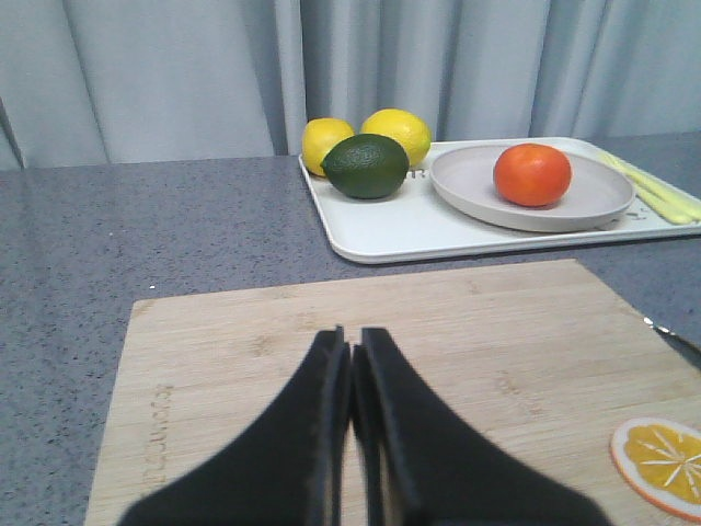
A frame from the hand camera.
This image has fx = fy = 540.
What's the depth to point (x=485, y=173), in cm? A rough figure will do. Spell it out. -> sixty-two centimetres
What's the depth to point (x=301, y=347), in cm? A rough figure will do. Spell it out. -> thirty-two centimetres
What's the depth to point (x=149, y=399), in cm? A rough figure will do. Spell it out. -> twenty-eight centimetres
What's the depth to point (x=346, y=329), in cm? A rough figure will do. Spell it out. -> thirty-four centimetres
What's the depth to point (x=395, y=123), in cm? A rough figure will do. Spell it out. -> sixty centimetres
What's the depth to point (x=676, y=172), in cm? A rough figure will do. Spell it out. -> sixty-five centimetres
